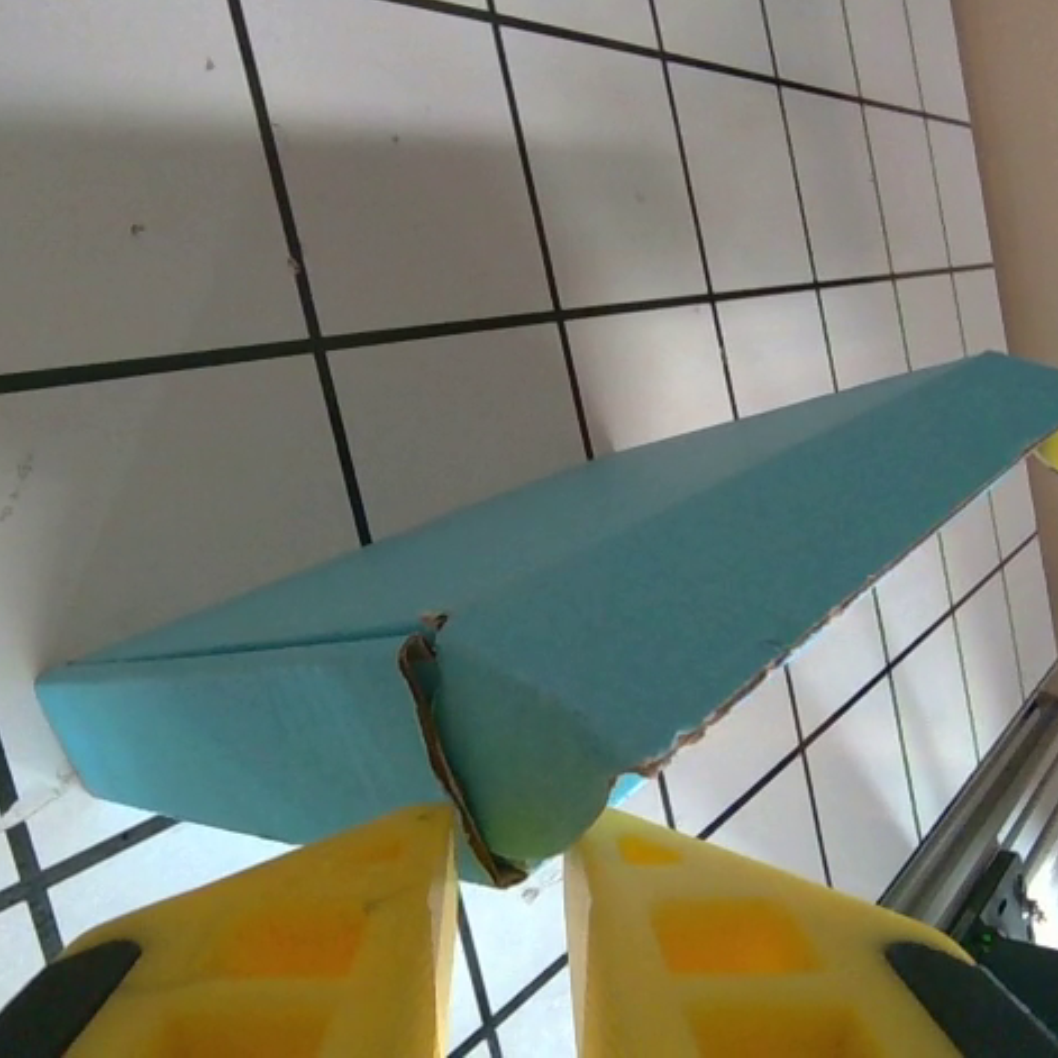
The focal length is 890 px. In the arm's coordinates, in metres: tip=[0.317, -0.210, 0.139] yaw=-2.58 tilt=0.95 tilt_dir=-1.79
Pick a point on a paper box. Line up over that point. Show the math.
Paper box: at (502, 659)
Spot straight below the gripper: (340, 813)
Gap right in the picture ≈ -0.004 m
Gap up in the picture ≈ 0.020 m
Picture right, in the arm's axes = (cos(yaw), sin(yaw)) = (cos(-2.58), sin(-2.58)) = (-0.846, -0.533)
Picture up, in the arm's axes = (-sin(yaw), cos(yaw)) = (0.533, -0.846)
Move = gap right * picture right + gap up * picture up = -0.004 * (-0.846, -0.533) + 0.020 * (0.533, -0.846) = (0.014, -0.015) m
New position = tip + move = (0.317, -0.210) + (0.014, -0.015) = (0.331, -0.225) m
Distance to move = sqrt(0.014^2 + (-0.015)^2) = 0.021 m
Lined up before moving (within 0.02 m)? 0.021 >= 0.02, so no
